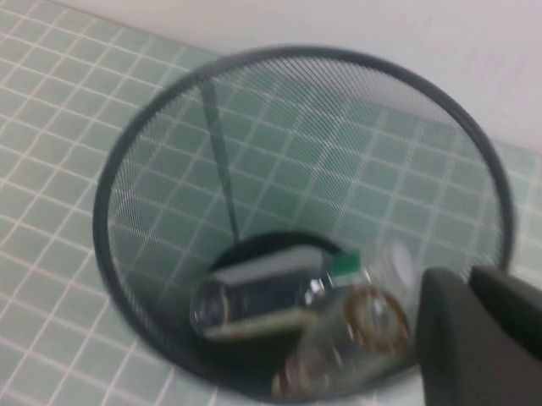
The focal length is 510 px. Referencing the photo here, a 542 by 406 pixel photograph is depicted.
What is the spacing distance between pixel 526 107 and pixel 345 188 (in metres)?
0.21

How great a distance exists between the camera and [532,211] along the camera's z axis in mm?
583

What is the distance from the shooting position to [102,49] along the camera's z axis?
0.73m

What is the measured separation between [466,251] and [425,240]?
4.4 cm

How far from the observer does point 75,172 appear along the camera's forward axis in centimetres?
63.4

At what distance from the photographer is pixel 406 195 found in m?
0.60

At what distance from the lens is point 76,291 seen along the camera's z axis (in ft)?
1.85

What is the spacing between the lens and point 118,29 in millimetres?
747

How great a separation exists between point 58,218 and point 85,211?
0.03m

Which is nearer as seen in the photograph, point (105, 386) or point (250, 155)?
point (105, 386)

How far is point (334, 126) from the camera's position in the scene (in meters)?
0.65

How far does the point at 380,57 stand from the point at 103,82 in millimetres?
368

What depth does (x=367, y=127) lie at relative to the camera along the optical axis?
25.49 inches

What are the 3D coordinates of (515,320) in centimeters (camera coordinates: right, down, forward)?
(4.5, 1.9, 9.5)

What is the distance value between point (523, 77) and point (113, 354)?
0.51 meters

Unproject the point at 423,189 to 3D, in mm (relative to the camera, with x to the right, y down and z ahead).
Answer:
(180, -28, 602)

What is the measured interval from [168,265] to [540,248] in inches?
15.98

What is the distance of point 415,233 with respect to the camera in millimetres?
577

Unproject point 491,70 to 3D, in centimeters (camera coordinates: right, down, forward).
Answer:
(23.3, -15.1, 54.5)

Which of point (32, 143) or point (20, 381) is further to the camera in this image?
point (32, 143)
